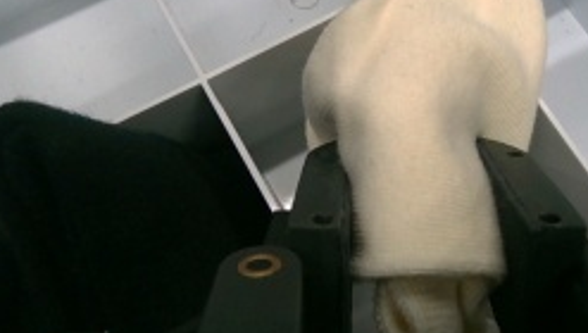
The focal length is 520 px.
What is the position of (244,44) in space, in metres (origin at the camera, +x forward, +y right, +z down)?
(0.175, -0.016, -0.041)

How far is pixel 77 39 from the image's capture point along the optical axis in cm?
18.0

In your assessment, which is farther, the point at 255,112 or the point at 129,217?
the point at 255,112

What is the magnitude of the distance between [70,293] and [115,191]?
0.055 ft

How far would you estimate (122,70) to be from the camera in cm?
17.6

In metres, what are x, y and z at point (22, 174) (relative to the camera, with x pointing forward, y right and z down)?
(0.084, -0.040, 0.001)

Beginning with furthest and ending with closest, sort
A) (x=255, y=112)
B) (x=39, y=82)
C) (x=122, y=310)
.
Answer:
(x=39, y=82) → (x=255, y=112) → (x=122, y=310)

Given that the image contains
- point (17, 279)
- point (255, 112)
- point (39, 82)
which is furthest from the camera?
point (39, 82)

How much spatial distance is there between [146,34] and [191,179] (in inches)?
3.74

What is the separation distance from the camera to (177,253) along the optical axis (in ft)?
0.299

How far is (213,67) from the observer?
6.84 inches

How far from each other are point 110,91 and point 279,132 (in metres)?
0.058

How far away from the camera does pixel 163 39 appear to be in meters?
0.178

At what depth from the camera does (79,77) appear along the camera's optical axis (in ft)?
0.578

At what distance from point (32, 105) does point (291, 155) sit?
9.0 cm

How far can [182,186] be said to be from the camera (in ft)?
0.320

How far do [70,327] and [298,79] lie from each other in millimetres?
78

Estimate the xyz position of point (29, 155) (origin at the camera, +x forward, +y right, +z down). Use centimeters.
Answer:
(8.3, -3.9, -0.2)

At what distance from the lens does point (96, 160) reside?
8.6cm

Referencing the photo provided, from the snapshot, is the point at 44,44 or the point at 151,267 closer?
the point at 151,267

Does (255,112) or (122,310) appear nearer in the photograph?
(122,310)

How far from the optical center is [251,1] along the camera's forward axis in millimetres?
179
